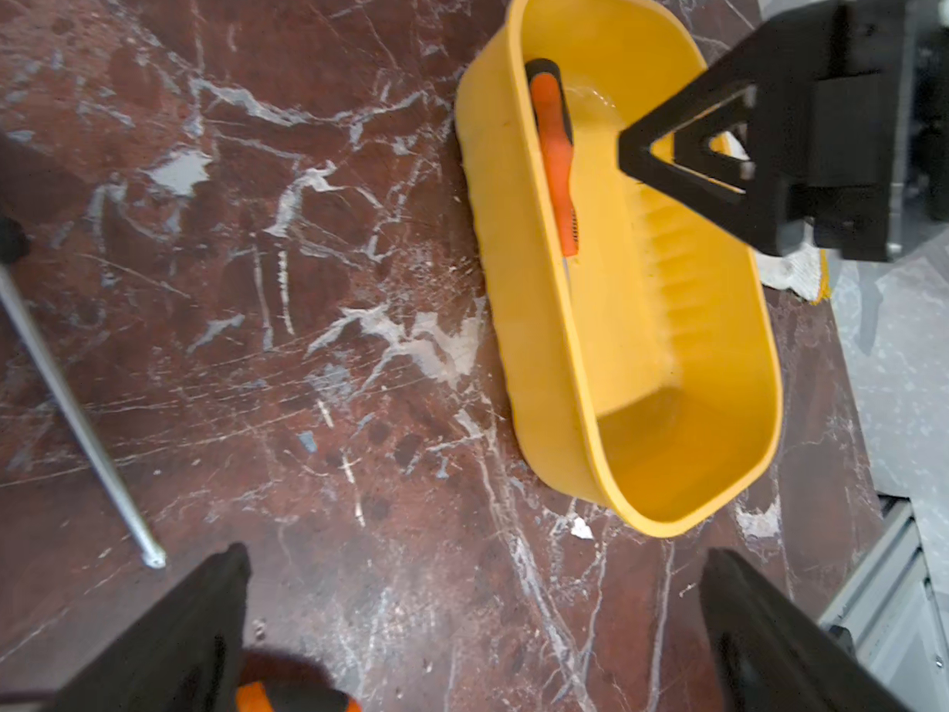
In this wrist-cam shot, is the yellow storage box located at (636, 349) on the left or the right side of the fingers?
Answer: Right
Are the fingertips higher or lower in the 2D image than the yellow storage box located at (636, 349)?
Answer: Lower
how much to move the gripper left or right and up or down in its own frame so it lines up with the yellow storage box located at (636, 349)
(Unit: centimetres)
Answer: Right by 10.6 cm, down by 9.6 cm
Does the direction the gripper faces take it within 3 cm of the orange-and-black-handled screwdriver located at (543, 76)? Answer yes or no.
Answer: No
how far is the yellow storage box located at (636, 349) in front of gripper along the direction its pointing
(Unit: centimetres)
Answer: Around 21.4 cm
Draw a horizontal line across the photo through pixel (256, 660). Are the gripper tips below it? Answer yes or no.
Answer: No
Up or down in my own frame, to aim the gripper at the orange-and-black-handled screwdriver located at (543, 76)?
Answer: Up
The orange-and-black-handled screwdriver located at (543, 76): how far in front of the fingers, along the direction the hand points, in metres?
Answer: Around 0.232 m
